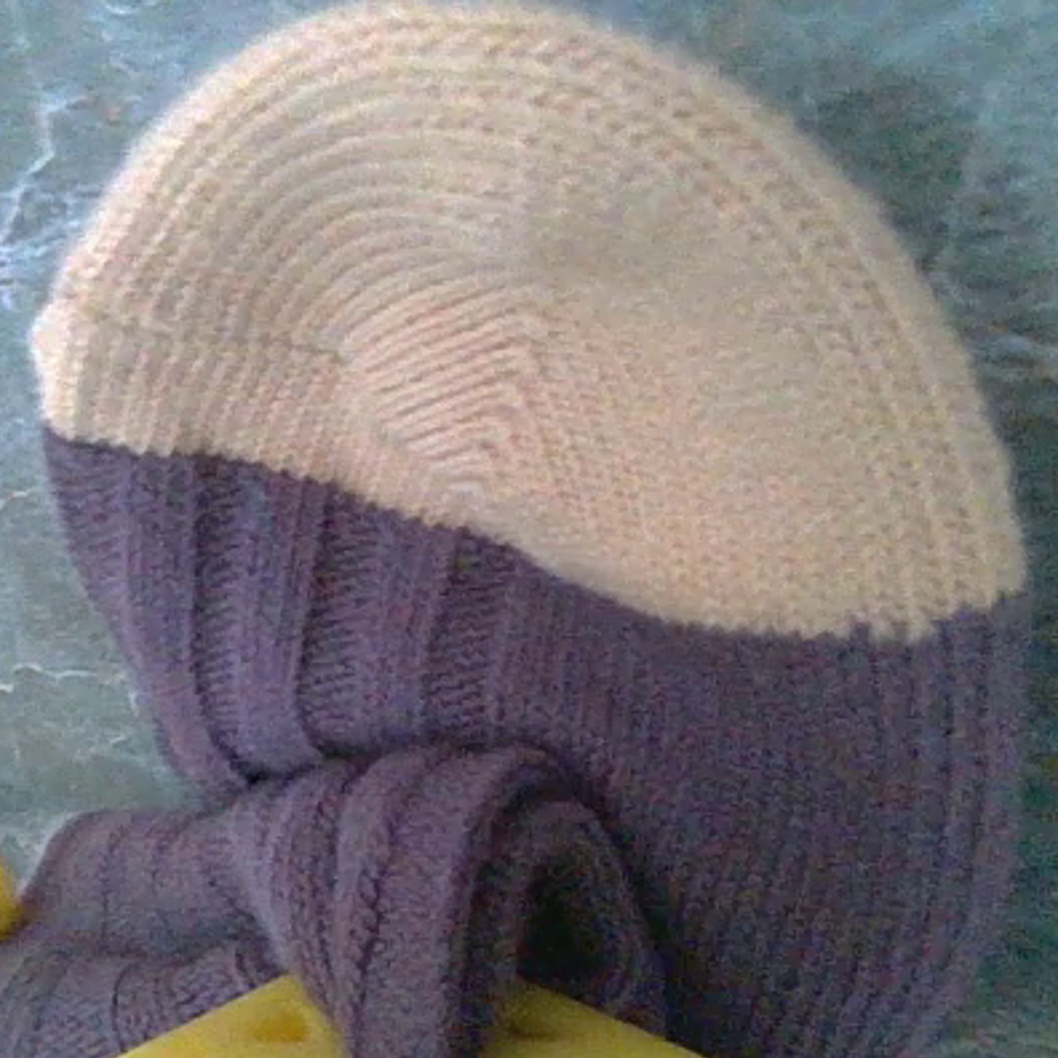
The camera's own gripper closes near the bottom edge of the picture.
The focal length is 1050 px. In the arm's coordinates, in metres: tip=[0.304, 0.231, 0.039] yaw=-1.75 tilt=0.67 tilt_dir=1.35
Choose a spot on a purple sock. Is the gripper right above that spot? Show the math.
Purple sock: at (474, 883)
Where the gripper would land: (559, 896)
Offset right in the picture ≈ 0.009 m, ignoring height (the point only appears left of the landing spot because of the viewpoint)
Offset up in the picture ≈ 0.024 m
Picture right, in the arm's axes = (cos(yaw), sin(yaw)) = (cos(-1.75), sin(-1.75)) = (-0.178, -0.984)
Picture up, in the arm's axes = (-sin(yaw), cos(yaw)) = (0.984, -0.178)
Move = offset right * picture right + offset up * picture up = 0.009 * (-0.178, -0.984) + 0.024 * (0.984, -0.178) = (0.022, -0.013) m
New position = tip + move = (0.304, 0.231) + (0.022, -0.013) = (0.326, 0.218) m
Length of the move = sqrt(0.022^2 + (-0.013)^2) = 0.026 m
Lined up (within 0.02 m)? 0.026 >= 0.02, so no
